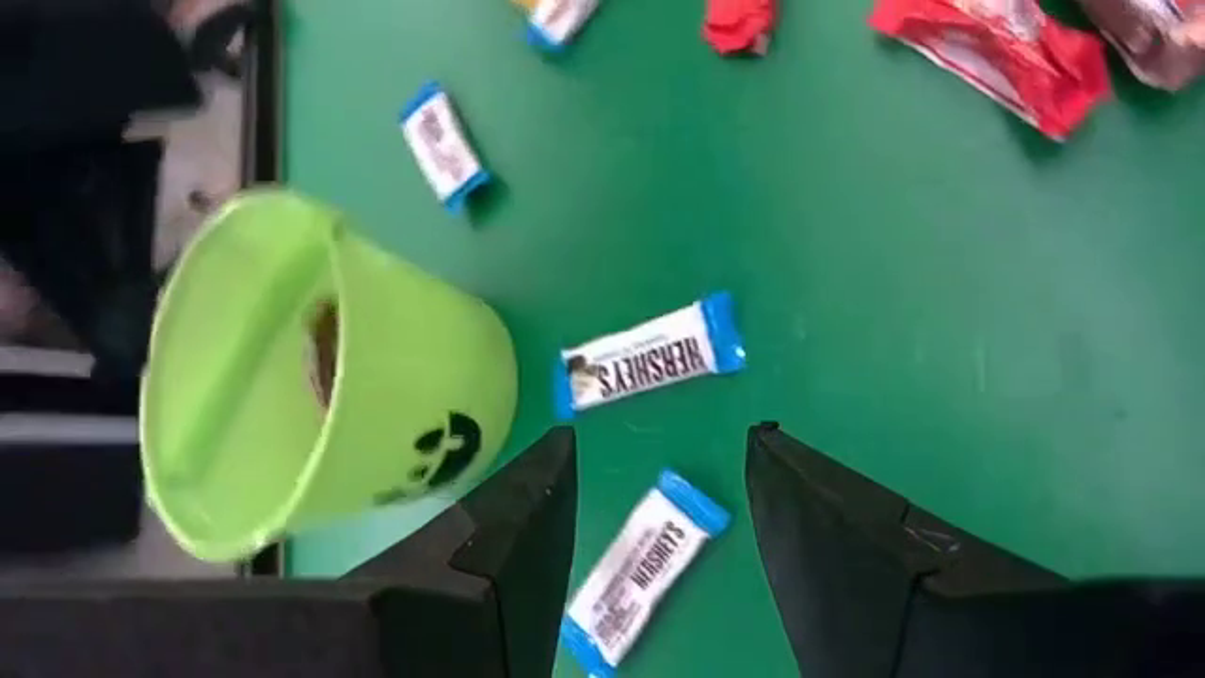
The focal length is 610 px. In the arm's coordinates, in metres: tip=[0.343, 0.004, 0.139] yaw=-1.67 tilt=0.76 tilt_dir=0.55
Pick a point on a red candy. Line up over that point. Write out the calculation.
Red candy: at (1030, 59)
Spot straight below the gripper: (827, 470)
Offset right in the image ≈ 0.081 m
Offset up in the image ≈ 0.130 m
Image right, in the arm's axes = (cos(yaw), sin(yaw)) = (cos(-1.67), sin(-1.67)) = (-0.099, -0.995)
Image up, in the arm's axes = (-sin(yaw), cos(yaw)) = (0.995, -0.099)
Move = offset right × image right + offset up × image up = 0.081 × (-0.099, -0.995) + 0.130 × (0.995, -0.099) = (0.121, -0.093) m
Goal = tip + move = (0.343, 0.004) + (0.121, -0.093) = (0.464, -0.089) m
Distance to move = √(0.121² + (-0.093)²) = 0.153 m
Already lined up (within 0.02 m)? 0.153 ≥ 0.02, so no
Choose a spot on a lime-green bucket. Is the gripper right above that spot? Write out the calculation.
Lime-green bucket: at (294, 355)
Spot straight below the gripper: (827, 470)
Offset right in the image ≈ -0.259 m
Offset up in the image ≈ 0.065 m
Image right, in the arm's axes = (cos(yaw), sin(yaw)) = (cos(-1.67), sin(-1.67)) = (-0.099, -0.995)
Image up, in the arm's axes = (-sin(yaw), cos(yaw)) = (0.995, -0.099)
Move = offset right × image right + offset up × image up = -0.259 × (-0.099, -0.995) + 0.065 × (0.995, -0.099) = (0.090, 0.251) m
Goal = tip + move = (0.343, 0.004) + (0.090, 0.251) = (0.433, 0.255) m
Distance to move = √(0.090² + 0.251²) = 0.267 m
Lined up (within 0.02 m)? 0.267 ≥ 0.02, so no
